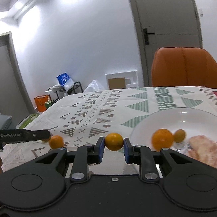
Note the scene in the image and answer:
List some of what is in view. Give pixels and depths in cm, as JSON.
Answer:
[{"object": "small orange", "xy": [114, 141], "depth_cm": 12.9}, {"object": "small greenish fruit", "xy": [180, 135], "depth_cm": 20.0}, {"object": "white plate", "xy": [195, 117], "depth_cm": 22.2}]

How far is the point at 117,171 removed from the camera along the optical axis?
0.192 m

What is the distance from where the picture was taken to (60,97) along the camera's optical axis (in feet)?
7.295

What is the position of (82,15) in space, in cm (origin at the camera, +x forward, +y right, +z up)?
(141.3, -39.3, 135.5)

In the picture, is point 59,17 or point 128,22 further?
point 59,17

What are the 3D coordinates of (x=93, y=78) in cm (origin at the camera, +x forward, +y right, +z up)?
(187.9, -23.3, 46.7)

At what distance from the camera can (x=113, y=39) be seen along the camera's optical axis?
150.3 cm

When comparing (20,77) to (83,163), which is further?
(20,77)

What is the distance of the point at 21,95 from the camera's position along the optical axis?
2.290 metres

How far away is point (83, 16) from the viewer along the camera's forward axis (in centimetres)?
142.0

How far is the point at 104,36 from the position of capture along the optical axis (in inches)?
59.50

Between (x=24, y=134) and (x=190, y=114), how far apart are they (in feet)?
1.053

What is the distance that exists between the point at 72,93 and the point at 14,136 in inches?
75.91

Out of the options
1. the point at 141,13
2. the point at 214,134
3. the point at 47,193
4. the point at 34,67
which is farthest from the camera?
the point at 34,67

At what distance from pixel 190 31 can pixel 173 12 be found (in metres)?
0.325

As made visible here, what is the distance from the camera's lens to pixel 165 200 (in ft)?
0.120

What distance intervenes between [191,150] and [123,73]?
161.5 centimetres

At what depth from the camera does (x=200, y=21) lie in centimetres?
93.2
